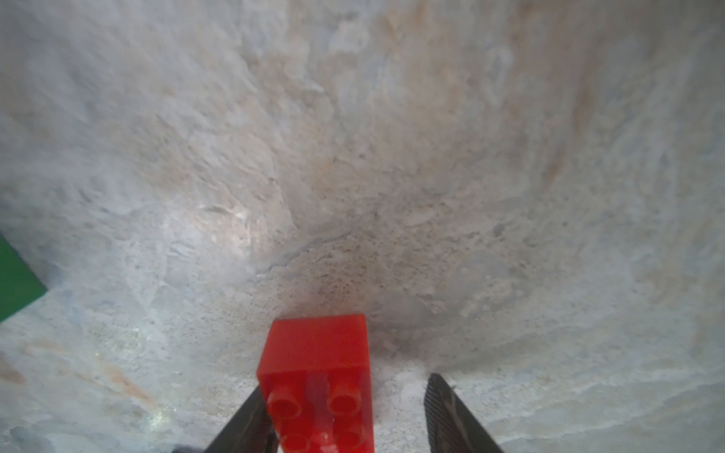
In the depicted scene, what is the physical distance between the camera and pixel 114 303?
0.08m

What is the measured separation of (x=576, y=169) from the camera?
2.65 inches

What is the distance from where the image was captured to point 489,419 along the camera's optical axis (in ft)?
0.38

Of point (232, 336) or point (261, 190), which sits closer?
point (261, 190)

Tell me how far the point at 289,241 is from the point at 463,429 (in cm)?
6.7

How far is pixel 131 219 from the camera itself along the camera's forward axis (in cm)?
7.0

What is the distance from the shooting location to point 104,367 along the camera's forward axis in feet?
0.31

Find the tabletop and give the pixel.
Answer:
[352, 157]

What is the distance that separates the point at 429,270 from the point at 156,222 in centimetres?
8.0

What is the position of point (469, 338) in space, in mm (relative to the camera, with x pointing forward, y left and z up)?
(92, -43, -34)

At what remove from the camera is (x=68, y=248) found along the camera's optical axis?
0.07 m

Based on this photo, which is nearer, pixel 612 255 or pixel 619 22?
pixel 619 22

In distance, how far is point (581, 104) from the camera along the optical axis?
0.199 ft

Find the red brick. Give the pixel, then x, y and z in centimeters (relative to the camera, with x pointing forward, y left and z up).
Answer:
(317, 377), at (7.4, 1.0, -3.7)

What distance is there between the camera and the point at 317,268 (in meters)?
0.08

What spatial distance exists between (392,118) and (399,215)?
2.4 centimetres

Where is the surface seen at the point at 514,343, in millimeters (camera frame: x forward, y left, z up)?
(94, -60, -36)

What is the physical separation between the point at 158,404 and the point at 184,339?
0.130ft
